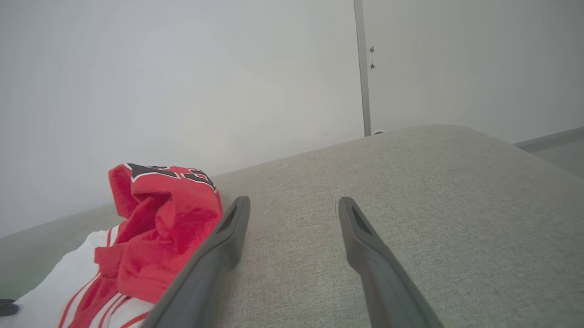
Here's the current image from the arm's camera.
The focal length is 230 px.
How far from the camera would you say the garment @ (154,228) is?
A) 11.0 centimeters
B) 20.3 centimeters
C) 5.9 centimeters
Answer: B)
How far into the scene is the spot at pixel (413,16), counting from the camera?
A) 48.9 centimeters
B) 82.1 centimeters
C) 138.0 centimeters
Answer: A)
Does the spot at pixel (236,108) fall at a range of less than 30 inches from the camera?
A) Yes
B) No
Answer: A)
